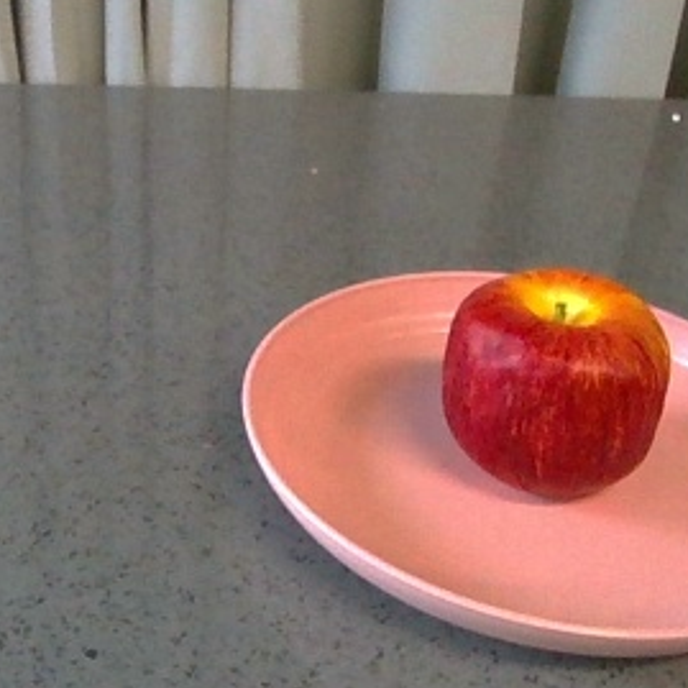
Operator: Moving the apple away from the photo's centre by pulling: which side is the puller on, right or left?
(A) right
(B) left
Robot: (A)
Operator: Suppose a robot must pull the apple, not push it, so it ends up further off-centre in the image. Which side of the apple should the gripper hold, left or right?
(A) right
(B) left
Robot: (A)
